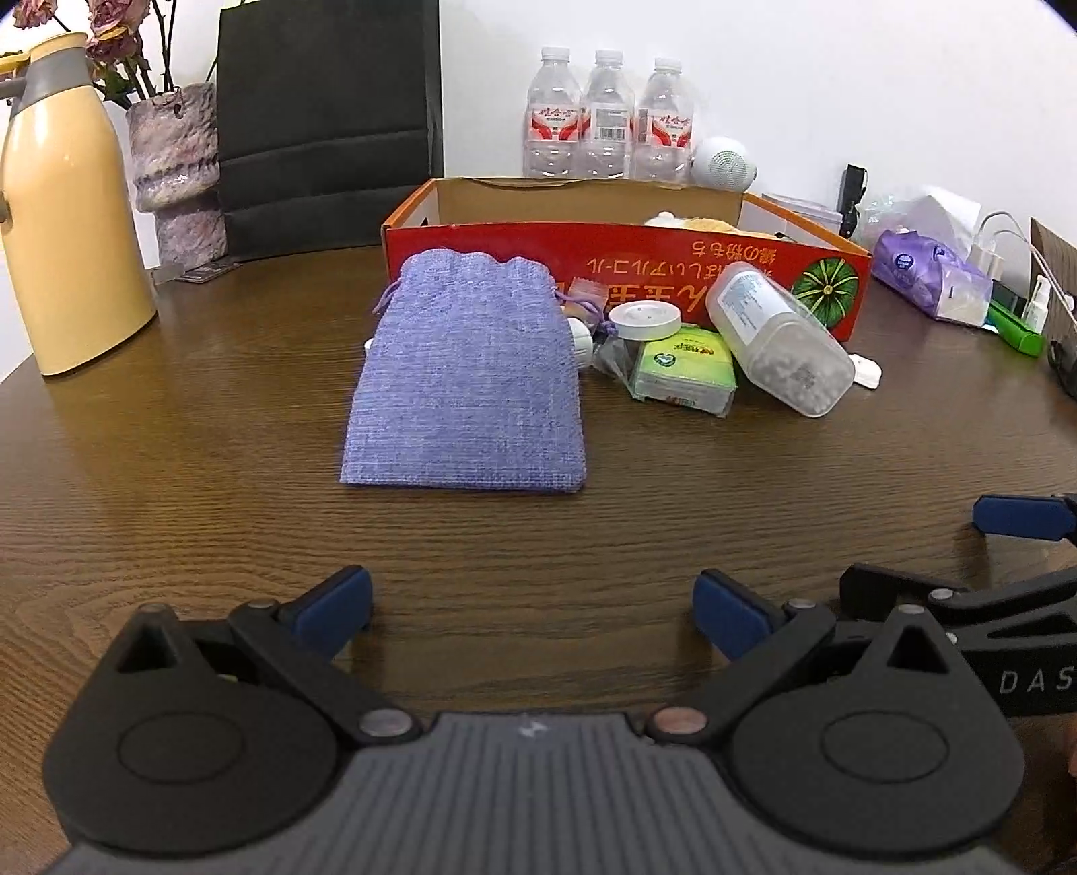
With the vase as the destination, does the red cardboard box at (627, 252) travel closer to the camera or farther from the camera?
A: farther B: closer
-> A: farther
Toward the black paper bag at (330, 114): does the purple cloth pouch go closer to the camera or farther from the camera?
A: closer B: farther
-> B: farther
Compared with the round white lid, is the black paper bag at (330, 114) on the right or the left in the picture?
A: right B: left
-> B: left
